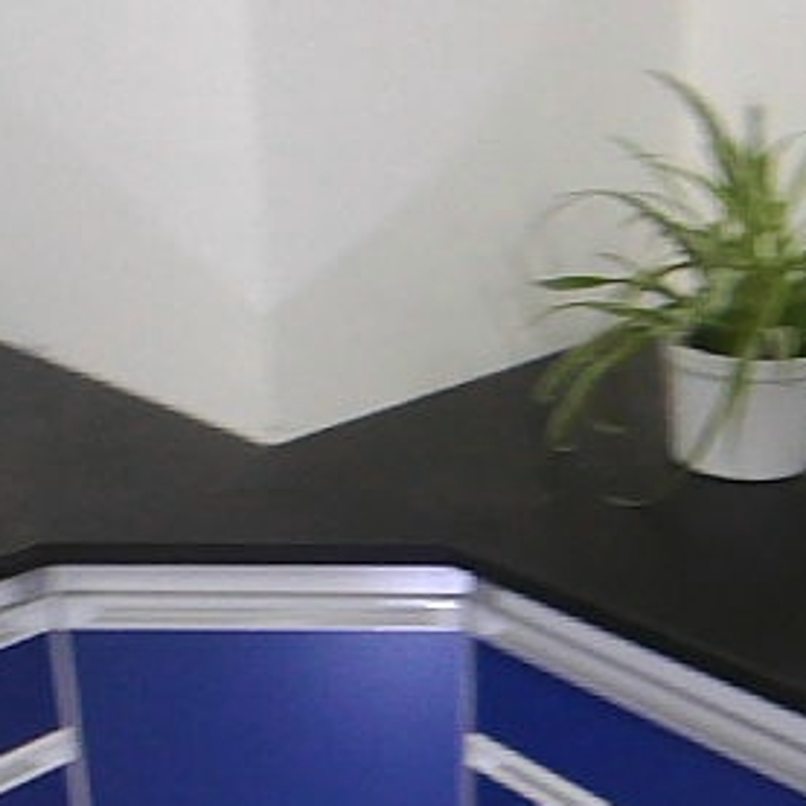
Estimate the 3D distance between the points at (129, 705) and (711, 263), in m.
0.690
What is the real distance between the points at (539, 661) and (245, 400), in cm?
44.1
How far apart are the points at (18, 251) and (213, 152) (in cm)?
39.1
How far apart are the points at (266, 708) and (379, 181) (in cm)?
57.2
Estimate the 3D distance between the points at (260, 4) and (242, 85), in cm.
7.5
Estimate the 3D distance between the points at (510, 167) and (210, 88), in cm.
44.3
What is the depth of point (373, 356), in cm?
159.1
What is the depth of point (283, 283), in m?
1.461
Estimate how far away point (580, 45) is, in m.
1.699
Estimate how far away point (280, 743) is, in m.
1.396
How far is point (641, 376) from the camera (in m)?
1.375
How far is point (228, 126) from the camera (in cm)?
136.2
